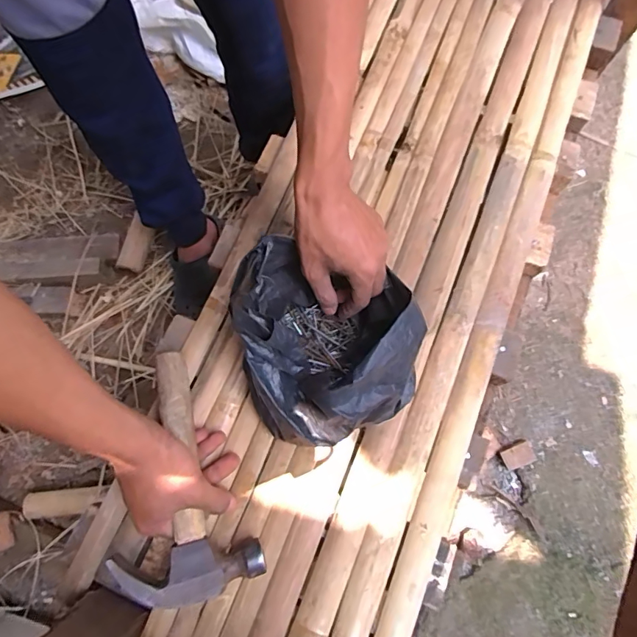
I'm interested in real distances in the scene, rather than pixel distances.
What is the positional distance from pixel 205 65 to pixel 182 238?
0.51 m

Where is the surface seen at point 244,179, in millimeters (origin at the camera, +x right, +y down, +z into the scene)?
(-168, -315, 1036)

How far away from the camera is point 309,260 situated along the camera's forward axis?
411 mm

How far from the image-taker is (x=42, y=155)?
112.4 cm

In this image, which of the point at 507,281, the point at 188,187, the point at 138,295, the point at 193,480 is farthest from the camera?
the point at 138,295

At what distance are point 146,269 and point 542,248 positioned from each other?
77.1 cm

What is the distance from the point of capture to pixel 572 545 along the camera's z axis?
2.846 feet

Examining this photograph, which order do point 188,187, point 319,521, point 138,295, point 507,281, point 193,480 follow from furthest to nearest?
point 138,295 > point 188,187 > point 507,281 > point 319,521 > point 193,480

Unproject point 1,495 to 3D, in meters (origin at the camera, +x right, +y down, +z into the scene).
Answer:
(-0.599, 0.334, 0.859)

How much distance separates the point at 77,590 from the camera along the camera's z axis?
42.1 cm

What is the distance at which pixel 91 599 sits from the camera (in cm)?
39.9

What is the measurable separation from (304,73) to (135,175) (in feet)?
1.62

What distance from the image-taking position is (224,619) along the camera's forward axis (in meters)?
0.41

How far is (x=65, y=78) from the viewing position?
571mm

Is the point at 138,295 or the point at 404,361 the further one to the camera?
the point at 138,295

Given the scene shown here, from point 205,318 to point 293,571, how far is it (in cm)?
26.3

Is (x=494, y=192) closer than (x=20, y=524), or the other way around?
(x=494, y=192)

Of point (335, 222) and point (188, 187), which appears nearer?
point (335, 222)

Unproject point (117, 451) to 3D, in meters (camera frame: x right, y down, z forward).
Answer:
(-0.154, 0.102, 0.348)

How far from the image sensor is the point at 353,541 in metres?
0.43

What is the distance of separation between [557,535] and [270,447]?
0.71 meters

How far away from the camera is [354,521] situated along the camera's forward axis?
434 millimetres

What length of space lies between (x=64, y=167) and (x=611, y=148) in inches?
51.19
